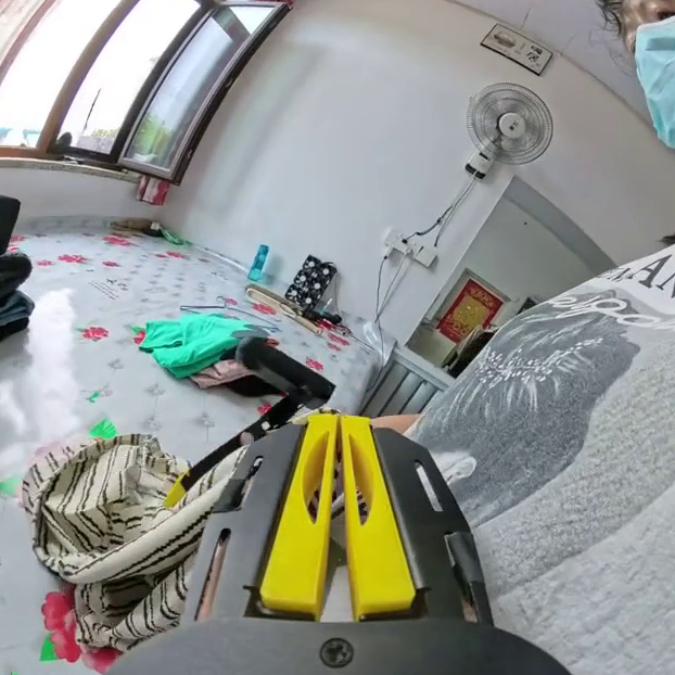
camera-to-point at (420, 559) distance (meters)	0.06
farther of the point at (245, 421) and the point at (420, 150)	point at (420, 150)
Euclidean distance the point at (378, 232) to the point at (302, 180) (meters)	0.55
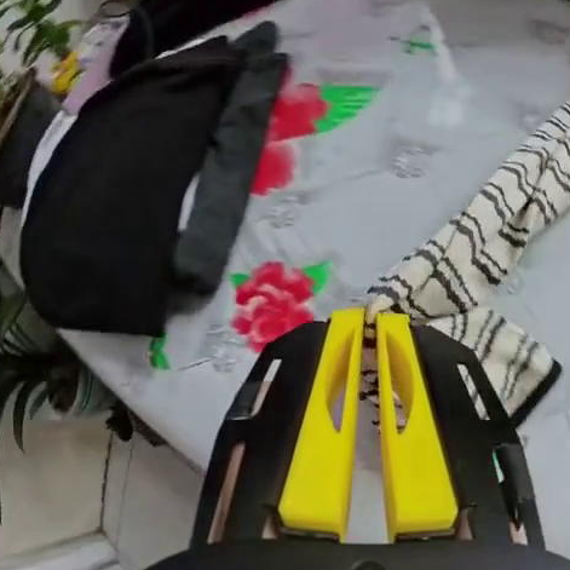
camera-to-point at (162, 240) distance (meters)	0.31
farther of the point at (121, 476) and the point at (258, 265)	point at (121, 476)
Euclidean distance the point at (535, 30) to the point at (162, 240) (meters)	0.45
